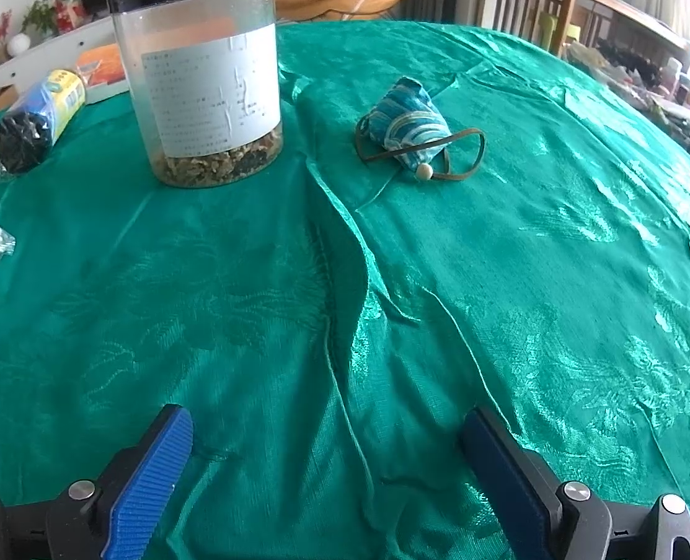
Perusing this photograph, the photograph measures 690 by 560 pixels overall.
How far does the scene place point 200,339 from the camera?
0.133 metres

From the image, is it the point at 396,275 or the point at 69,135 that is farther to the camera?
the point at 69,135

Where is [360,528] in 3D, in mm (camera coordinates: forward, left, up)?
(92, -5, -70)

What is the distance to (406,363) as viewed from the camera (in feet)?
0.422

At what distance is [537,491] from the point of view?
6.7 centimetres

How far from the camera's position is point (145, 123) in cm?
17.1

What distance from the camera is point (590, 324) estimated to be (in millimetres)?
143

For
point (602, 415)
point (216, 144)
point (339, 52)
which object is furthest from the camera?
point (339, 52)

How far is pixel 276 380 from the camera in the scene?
0.123 m

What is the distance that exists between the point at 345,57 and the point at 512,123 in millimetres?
183

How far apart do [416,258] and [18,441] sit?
183 mm

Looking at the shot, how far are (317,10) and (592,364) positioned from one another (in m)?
1.854

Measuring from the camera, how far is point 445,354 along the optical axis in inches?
5.15

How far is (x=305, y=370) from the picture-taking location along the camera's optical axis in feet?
0.413

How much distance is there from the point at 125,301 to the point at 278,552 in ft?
0.377

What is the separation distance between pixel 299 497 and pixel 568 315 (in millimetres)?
130

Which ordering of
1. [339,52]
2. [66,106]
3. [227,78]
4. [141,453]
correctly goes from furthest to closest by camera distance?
1. [339,52]
2. [66,106]
3. [227,78]
4. [141,453]

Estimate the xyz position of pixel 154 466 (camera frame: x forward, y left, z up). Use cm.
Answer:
(7.8, 4.6, -4.5)

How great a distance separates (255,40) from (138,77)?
5.9 centimetres

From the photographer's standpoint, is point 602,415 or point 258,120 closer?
point 602,415

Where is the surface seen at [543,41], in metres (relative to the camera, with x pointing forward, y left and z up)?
(1.508, -1.037, 1.252)

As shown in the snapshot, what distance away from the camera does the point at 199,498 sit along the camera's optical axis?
0.314 feet
